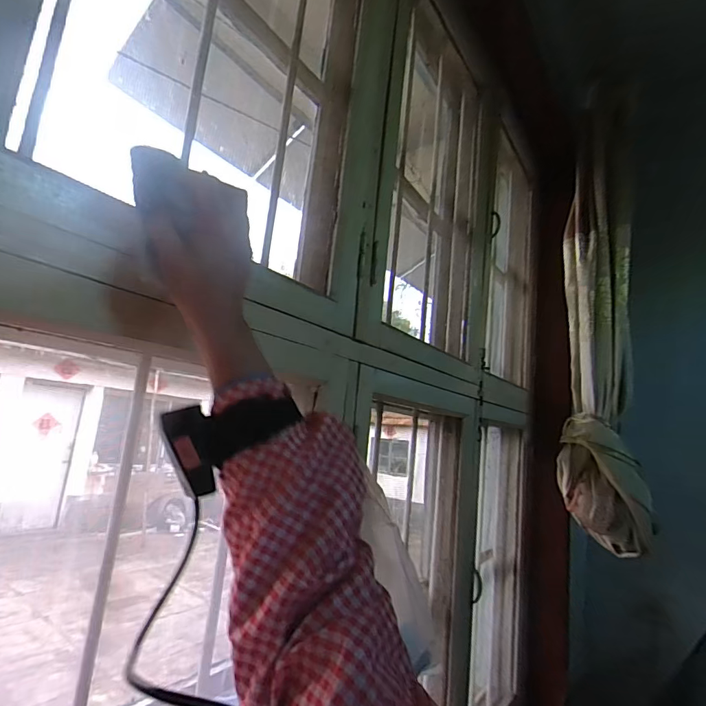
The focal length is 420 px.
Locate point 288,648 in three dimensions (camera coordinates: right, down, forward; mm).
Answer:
(-40, 184, 264)

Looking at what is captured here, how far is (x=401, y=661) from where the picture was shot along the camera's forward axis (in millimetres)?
283

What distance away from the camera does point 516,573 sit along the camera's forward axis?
1.247 m

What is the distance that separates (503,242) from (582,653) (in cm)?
119.7

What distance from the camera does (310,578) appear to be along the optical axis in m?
0.281

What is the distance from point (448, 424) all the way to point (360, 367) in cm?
40.5

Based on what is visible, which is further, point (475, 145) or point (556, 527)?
point (556, 527)

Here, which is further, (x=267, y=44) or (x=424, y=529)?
(x=424, y=529)

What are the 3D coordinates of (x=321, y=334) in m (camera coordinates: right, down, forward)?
(-0.045, -0.026, 0.592)

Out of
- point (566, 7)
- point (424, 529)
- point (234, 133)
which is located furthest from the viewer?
point (566, 7)

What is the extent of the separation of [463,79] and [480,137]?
0.146 meters

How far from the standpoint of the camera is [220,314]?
36.3cm

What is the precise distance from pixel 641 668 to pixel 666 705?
9.6 centimetres

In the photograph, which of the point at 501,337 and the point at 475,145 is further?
the point at 501,337

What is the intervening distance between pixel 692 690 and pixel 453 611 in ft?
2.238

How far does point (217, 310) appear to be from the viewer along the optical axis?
36.2 cm

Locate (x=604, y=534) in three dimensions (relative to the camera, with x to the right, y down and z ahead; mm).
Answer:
(636, 460, 1075)

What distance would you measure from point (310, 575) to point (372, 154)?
0.630 metres

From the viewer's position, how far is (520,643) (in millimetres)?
1179

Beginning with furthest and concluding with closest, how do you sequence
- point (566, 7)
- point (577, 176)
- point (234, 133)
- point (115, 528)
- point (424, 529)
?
point (577, 176) → point (566, 7) → point (424, 529) → point (234, 133) → point (115, 528)

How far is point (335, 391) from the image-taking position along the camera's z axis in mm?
610

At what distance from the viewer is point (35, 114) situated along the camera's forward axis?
0.371m

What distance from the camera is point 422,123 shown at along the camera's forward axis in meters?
1.164
